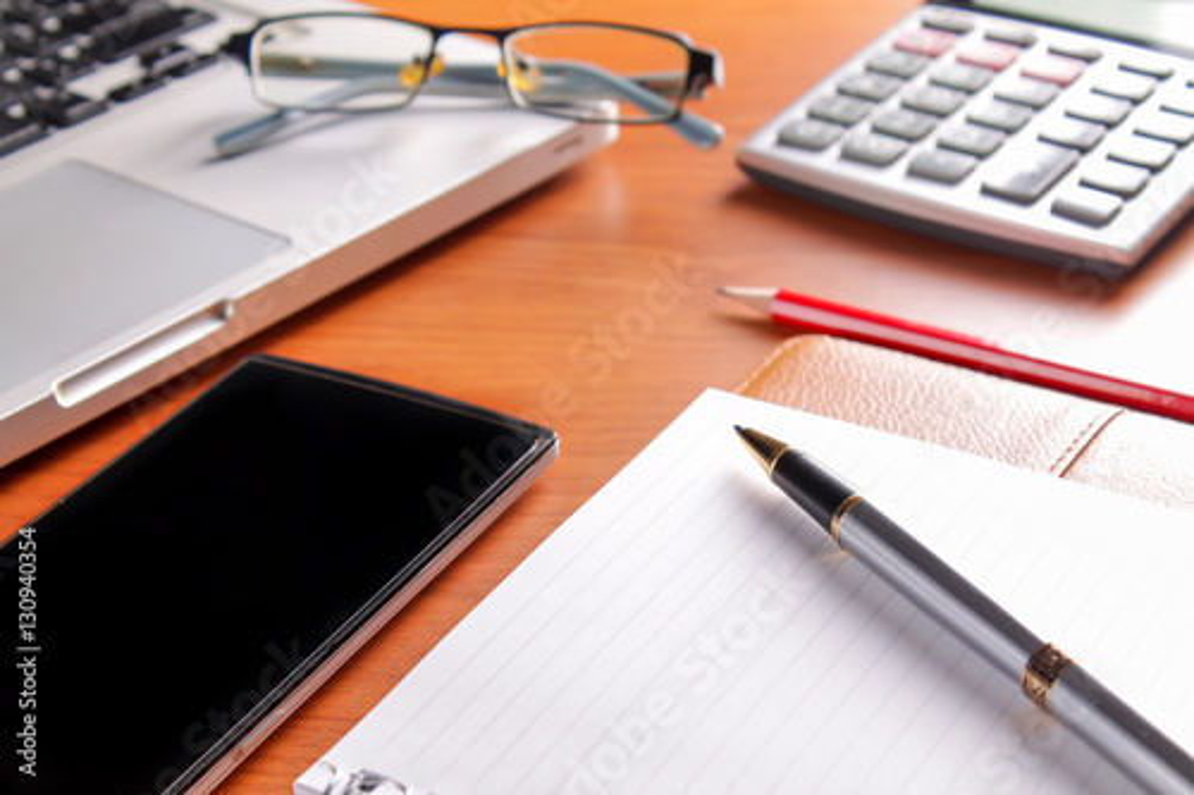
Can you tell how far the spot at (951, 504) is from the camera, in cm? 42 centimetres.
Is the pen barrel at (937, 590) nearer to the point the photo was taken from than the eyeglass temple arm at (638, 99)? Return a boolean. True
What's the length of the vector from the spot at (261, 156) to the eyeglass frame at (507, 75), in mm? 69 millimetres.
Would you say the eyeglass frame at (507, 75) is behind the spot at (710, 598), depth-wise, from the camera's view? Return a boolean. True
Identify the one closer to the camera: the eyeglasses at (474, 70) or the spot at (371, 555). The spot at (371, 555).
